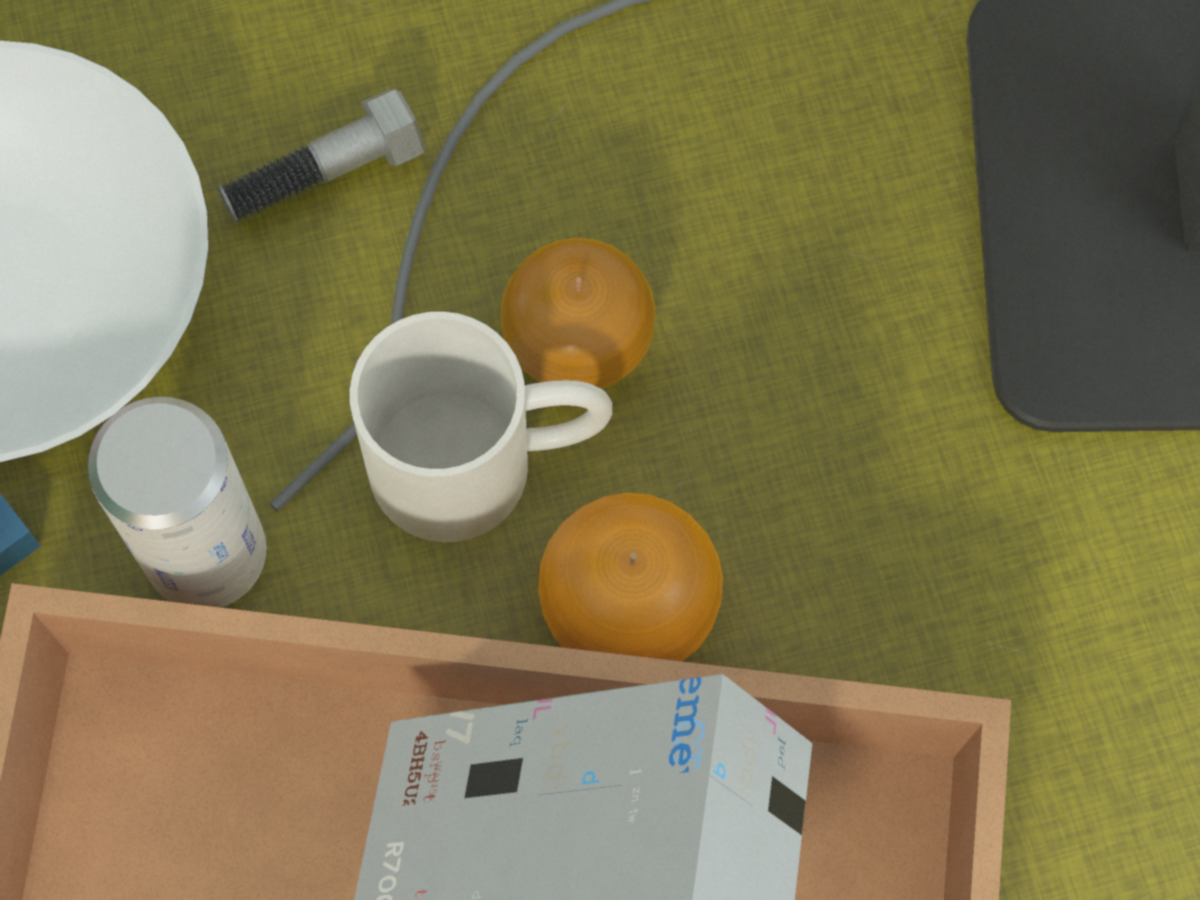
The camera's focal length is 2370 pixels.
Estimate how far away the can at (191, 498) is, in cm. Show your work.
Actual span ≈ 5.1 cm
Opposite edges: (120, 534), (239, 474)
Apparent span = √((239 - 120)² + (534 - 474)²) = 133 px
Distance from the camera = focal length · actual span / apparent span = 2370 · 5.1 / 133 = 90.9 cm
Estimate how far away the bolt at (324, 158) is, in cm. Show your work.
Actual span ≈ 9.3 cm
Opposite edges: (225, 205), (414, 117)
Apparent span = √((414 - 225)² + (205 - 117)²) = 208 px
Distance from the camera = focal length · actual span / apparent span = 2370 · 9.3 / 208 = 106.0 cm
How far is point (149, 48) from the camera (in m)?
1.103
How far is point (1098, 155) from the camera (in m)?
1.083
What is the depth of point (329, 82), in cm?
109.9
